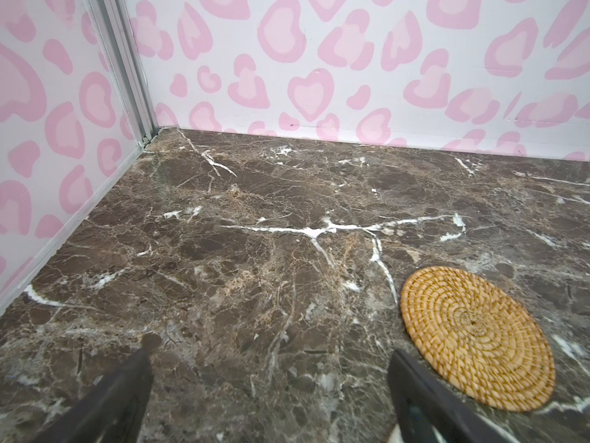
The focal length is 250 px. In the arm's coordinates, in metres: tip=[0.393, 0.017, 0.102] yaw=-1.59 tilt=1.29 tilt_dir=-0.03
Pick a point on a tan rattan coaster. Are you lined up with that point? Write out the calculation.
Tan rattan coaster: pixel (477, 336)
Spot straight below the gripper: (264, 418)
Offset right in the picture ~ 0.165 m
Offset up in the picture ~ 0.047 m
Picture right, in the arm's axes = (cos(yaw), sin(yaw)) = (cos(-1.59), sin(-1.59)) = (-0.019, -1.000)
Picture up, in the arm's axes = (-sin(yaw), cos(yaw)) = (1.000, -0.019)
Move = offset right * picture right + offset up * picture up = 0.165 * (-0.019, -1.000) + 0.047 * (1.000, -0.019) = (0.044, -0.166) m
Target = tip + move = (0.393, 0.017) + (0.044, -0.166) = (0.437, -0.149) m
Length of the move = sqrt(0.044**2 + (-0.166)**2) = 0.172 m
Lined up (within 0.02 m)? 0.172 >= 0.02, so no
